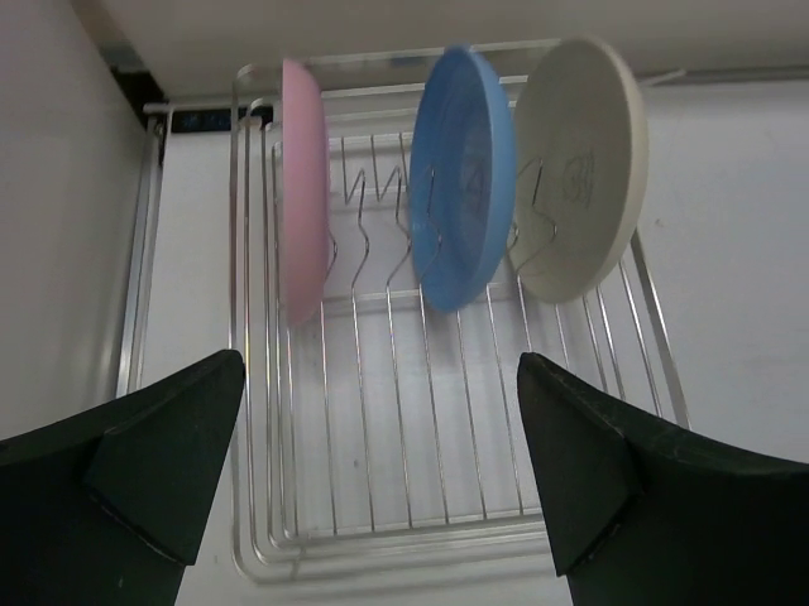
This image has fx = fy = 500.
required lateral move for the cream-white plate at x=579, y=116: Right.
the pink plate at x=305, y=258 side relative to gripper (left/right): Left.
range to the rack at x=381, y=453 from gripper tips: 29.9cm.
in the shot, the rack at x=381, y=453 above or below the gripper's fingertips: Below.
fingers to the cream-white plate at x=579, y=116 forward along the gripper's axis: 24.9cm.
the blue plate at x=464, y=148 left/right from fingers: 5.3cm right.
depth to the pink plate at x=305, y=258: 30.4cm.
